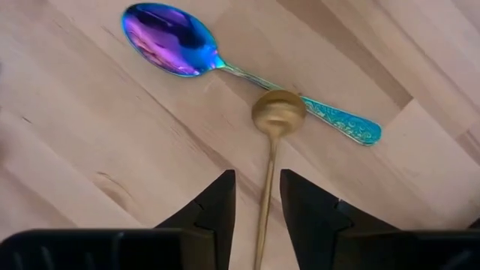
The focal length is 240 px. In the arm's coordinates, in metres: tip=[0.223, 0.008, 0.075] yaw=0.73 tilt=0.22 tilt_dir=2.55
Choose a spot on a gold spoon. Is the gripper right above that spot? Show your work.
Gold spoon: pixel (277, 115)
Where the gripper would land: (257, 144)
Offset right in the picture ≈ 0.014 m
Offset up in the picture ≈ 0.023 m
Picture right, in the arm's axes = (cos(yaw), sin(yaw)) = (cos(0.73), sin(0.73)) = (0.745, 0.667)
Picture up, in the arm's axes = (-sin(yaw), cos(yaw)) = (-0.667, 0.745)
Move = offset right * picture right + offset up * picture up = 0.014 * (0.745, 0.667) + 0.023 * (-0.667, 0.745) = (-0.005, 0.026) m
Goal = tip + move = (0.223, 0.008) + (-0.005, 0.026) = (0.218, 0.034) m
Length of the move = sqrt((-0.005)^2 + 0.026^2) = 0.026 m
Lined up (within 0.02 m)? 0.026 >= 0.02, so no
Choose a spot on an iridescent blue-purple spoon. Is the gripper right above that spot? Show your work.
Iridescent blue-purple spoon: pixel (170, 39)
Where the gripper would land: (257, 144)
Offset right in the picture ≈ -0.059 m
Offset up in the picture ≈ 0.076 m
Picture right, in the arm's axes = (cos(yaw), sin(yaw)) = (cos(0.73), sin(0.73)) = (0.745, 0.667)
Picture up, in the arm's axes = (-sin(yaw), cos(yaw)) = (-0.667, 0.745)
Move = offset right * picture right + offset up * picture up = -0.059 * (0.745, 0.667) + 0.076 * (-0.667, 0.745) = (-0.095, 0.017) m
Goal = tip + move = (0.223, 0.008) + (-0.095, 0.017) = (0.128, 0.025) m
Length of the move = sqrt((-0.095)^2 + 0.017^2) = 0.097 m
Lined up (within 0.02 m)? 0.097 >= 0.02, so no
